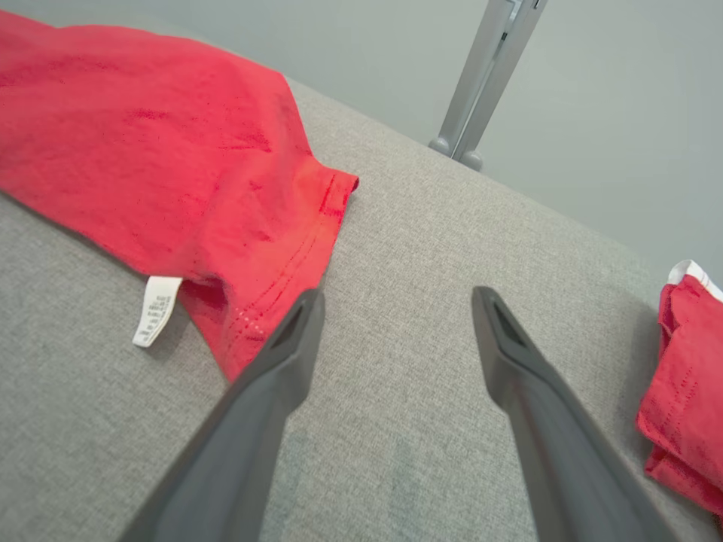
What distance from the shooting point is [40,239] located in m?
0.197

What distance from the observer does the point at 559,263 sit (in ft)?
0.933

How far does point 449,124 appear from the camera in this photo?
654mm

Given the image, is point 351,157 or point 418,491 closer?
point 418,491

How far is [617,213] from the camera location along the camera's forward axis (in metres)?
0.601

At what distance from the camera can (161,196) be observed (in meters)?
0.196

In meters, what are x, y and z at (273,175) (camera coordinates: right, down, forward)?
(-0.048, -0.053, 0.209)

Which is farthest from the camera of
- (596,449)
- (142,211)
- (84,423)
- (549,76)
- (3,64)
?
(549,76)

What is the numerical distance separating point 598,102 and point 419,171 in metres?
0.393

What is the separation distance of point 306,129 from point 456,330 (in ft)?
0.729

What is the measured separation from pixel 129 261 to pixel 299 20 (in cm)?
65.8

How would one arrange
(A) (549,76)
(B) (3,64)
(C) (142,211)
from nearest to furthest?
(C) (142,211) → (B) (3,64) → (A) (549,76)

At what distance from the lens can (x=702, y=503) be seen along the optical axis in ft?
0.536

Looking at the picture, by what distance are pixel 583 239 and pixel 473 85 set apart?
388 millimetres

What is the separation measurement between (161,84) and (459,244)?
215 mm

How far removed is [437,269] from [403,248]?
2.7 cm

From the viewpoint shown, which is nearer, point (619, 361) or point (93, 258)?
point (93, 258)

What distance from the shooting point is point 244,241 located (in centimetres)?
17.4

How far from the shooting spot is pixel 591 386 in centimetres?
20.9

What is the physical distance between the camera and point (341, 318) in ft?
0.663

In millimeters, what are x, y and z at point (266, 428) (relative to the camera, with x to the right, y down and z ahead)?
(-18, 30, 72)

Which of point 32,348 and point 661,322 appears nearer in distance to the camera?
point 32,348

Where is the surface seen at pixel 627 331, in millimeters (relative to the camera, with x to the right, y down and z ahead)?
(187, 43, 248)
